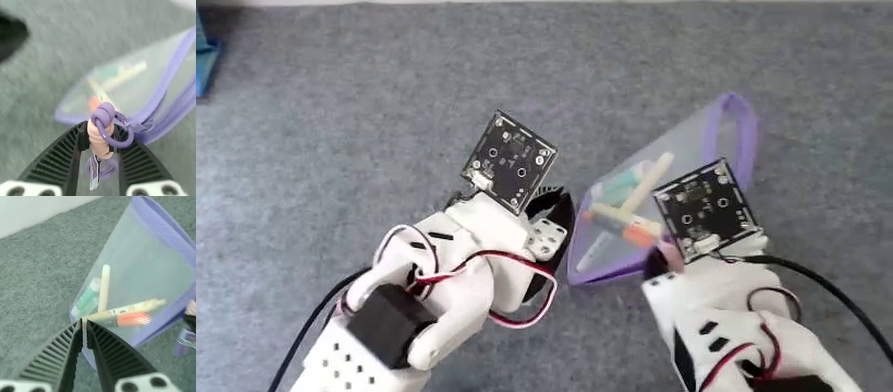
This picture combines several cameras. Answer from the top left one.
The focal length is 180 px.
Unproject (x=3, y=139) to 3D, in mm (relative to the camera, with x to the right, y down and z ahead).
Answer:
(-133, 59, 269)

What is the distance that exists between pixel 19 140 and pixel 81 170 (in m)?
0.098

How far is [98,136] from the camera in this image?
0.121 metres

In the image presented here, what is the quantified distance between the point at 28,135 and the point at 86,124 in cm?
17.6

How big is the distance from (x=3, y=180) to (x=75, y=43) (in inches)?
9.68

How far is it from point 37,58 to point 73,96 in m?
0.093

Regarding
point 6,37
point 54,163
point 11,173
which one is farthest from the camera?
point 11,173

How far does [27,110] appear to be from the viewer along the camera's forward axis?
293mm

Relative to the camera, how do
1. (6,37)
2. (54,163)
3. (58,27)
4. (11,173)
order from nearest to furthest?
(54,163) → (6,37) → (11,173) → (58,27)

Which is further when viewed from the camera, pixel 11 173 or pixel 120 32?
pixel 120 32

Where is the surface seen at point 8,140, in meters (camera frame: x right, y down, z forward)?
(-0.126, 0.060, 0.270)

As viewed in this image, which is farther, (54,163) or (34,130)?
(34,130)

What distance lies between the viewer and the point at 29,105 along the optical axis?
0.973 feet

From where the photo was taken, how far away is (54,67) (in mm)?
326

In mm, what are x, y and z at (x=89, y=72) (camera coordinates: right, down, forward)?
(-15, -46, 332)

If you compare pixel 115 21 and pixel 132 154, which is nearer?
pixel 132 154

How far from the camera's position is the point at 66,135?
0.392 ft

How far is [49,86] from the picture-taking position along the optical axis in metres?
0.313

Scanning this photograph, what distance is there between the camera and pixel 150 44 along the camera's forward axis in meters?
0.376

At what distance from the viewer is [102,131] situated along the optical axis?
11.0 cm

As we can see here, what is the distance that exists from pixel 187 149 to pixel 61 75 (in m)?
0.251

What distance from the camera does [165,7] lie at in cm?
42.2

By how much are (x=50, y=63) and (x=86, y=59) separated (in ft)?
0.212
